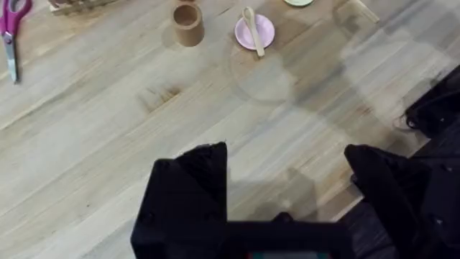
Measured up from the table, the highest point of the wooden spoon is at 1.6 centimetres.
